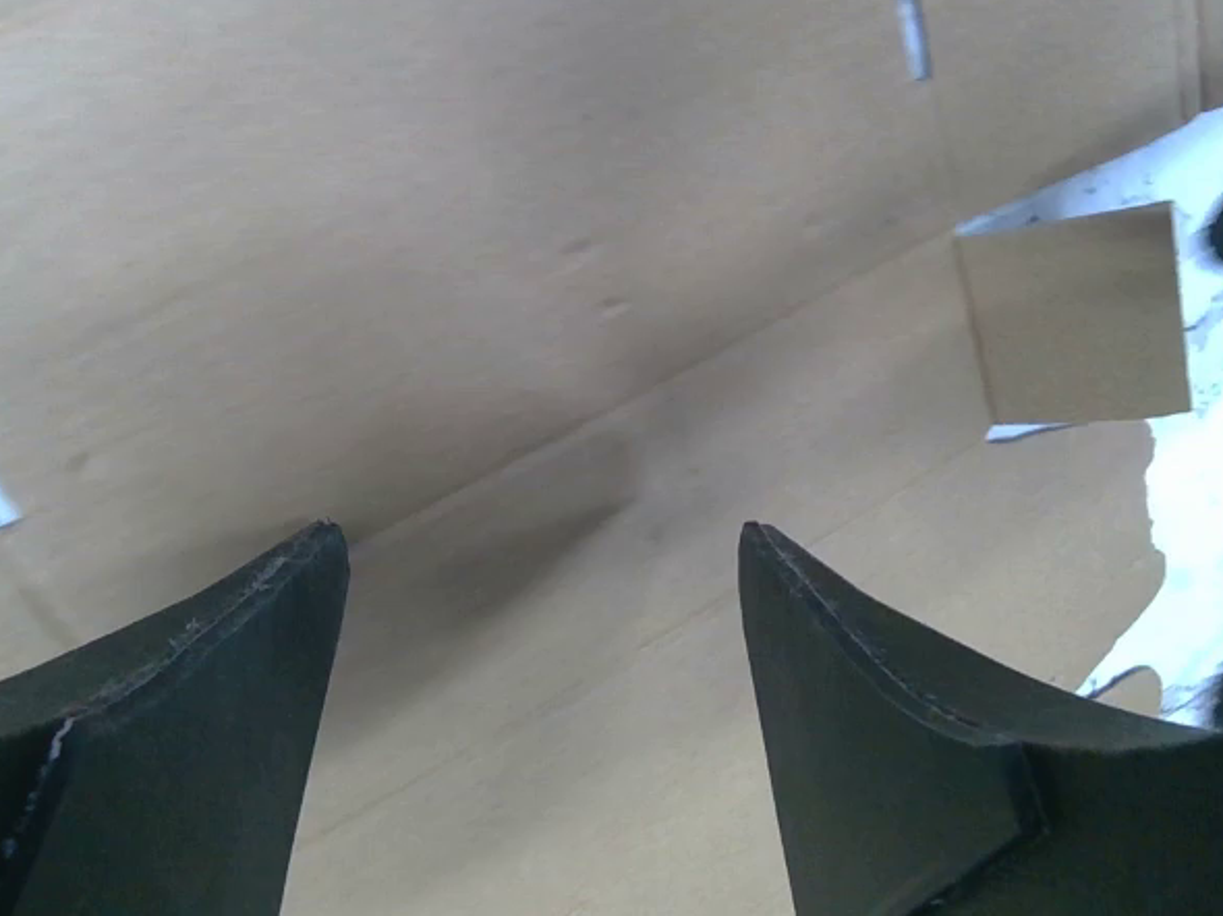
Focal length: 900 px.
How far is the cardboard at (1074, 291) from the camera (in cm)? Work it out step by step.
Physical size ≈ 4.3 cm
Opposite edges: (1063, 222), (1095, 419)
Size in pixels = sqrt((1095 - 1063)^2 + (419 - 222)^2) = 200 px
Distance = focal length * physical size / size in pixels = 900 * 4.3 / 200 = 19.4 cm
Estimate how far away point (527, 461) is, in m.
0.17
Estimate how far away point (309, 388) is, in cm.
14.7
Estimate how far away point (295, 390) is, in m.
0.15
